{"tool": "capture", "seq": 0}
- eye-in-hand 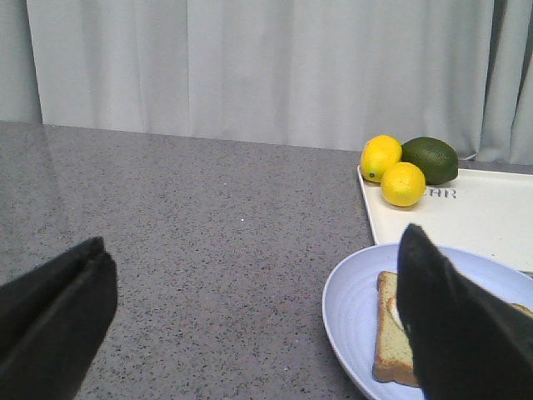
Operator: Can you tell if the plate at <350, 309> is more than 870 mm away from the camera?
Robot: No
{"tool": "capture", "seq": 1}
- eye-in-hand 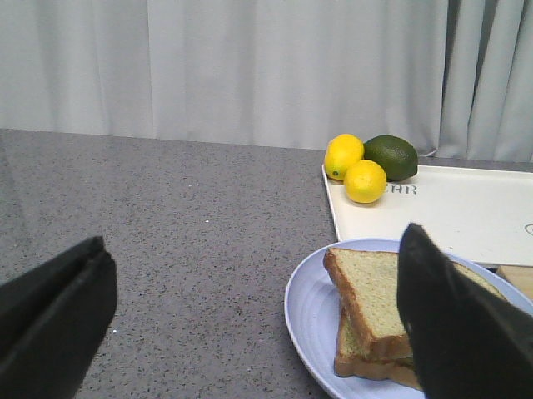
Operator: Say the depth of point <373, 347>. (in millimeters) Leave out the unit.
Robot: 285
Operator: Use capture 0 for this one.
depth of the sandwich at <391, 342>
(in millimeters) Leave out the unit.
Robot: 324
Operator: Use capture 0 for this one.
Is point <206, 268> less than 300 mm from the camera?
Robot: No
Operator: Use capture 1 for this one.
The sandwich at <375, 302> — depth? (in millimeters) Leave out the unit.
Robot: 318
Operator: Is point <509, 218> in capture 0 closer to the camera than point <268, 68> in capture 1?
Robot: Yes
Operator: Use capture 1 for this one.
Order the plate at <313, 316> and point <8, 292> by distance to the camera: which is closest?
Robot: point <8, 292>
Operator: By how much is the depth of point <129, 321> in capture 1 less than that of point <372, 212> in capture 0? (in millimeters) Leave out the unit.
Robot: 193
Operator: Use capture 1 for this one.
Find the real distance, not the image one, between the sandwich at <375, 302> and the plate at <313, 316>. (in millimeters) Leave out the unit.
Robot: 74
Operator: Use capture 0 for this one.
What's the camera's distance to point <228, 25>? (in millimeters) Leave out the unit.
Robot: 679
